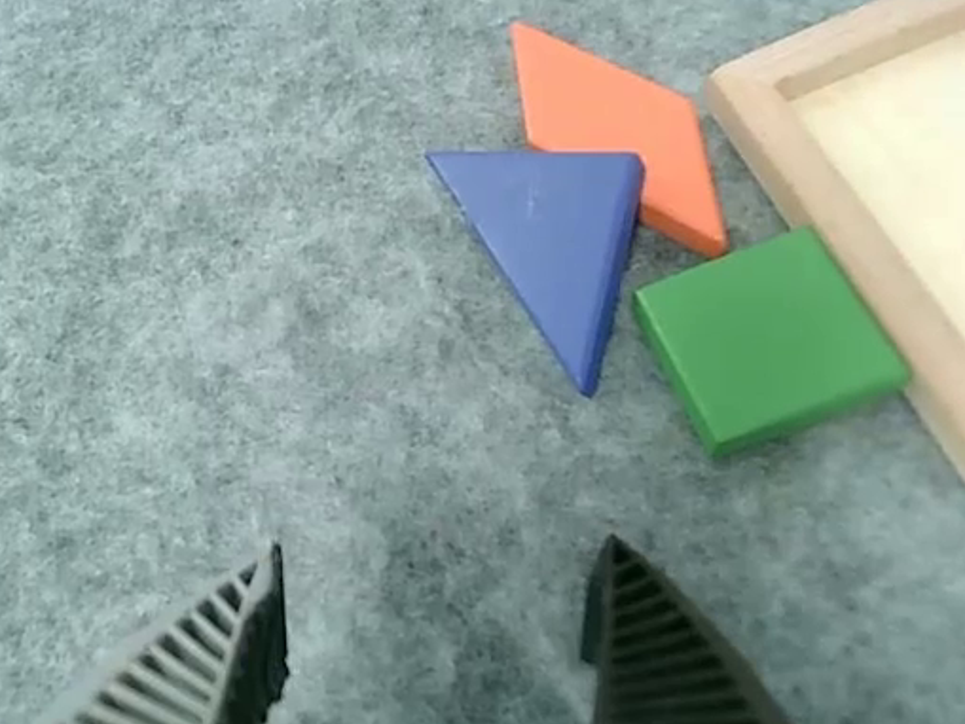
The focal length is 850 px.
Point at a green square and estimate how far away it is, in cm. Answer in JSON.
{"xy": [766, 336], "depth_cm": 15.8}
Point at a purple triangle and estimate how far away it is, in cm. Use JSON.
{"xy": [558, 230], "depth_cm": 17.3}
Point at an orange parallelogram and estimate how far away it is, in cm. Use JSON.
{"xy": [615, 110], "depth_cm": 18.4}
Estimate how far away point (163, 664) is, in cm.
10.3
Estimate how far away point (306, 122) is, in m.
0.212
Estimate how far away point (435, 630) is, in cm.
16.0
